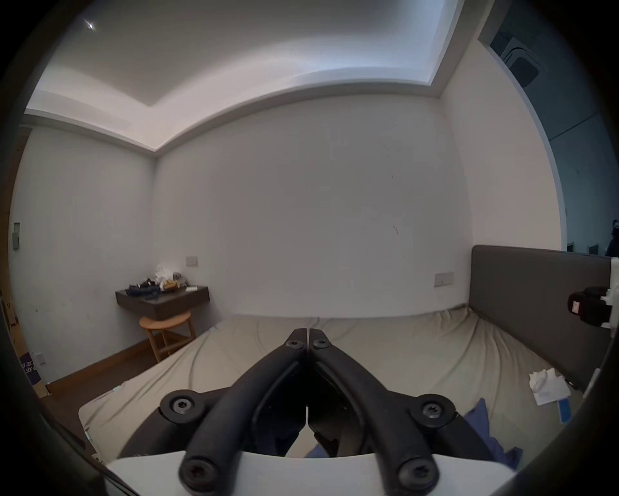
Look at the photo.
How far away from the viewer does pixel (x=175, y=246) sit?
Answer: Around 1.60 metres.
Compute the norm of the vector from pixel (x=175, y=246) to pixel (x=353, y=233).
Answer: Around 1.75 metres.
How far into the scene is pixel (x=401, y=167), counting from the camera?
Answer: Around 1.17 metres.
